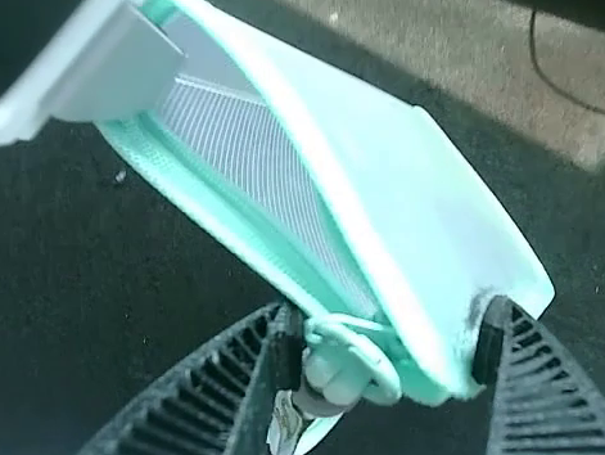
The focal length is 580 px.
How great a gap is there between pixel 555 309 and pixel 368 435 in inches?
4.72

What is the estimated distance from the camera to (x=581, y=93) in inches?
13.87

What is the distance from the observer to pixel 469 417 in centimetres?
29.2

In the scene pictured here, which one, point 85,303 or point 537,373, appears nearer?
point 537,373

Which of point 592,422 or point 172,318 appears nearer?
point 592,422

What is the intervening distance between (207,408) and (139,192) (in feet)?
0.864

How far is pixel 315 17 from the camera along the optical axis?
0.386m

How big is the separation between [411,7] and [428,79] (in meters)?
0.056

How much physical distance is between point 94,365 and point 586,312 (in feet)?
0.851

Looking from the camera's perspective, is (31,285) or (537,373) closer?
(537,373)

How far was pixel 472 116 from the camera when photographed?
352 millimetres

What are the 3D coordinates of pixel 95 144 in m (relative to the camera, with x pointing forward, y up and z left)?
(0.358, 0.050, 0.125)

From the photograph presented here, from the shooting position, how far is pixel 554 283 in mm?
314

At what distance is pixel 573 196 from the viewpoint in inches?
12.99

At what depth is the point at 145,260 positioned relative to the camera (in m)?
0.328

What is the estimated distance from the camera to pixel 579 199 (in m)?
0.329

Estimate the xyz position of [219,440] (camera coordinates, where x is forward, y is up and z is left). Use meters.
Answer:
(0.094, -0.034, 0.013)

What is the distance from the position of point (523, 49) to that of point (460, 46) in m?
0.039

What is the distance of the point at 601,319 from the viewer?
30.5 cm

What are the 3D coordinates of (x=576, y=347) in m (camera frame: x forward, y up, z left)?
(0.301, -0.062, -0.142)

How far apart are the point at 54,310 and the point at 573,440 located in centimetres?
29.0
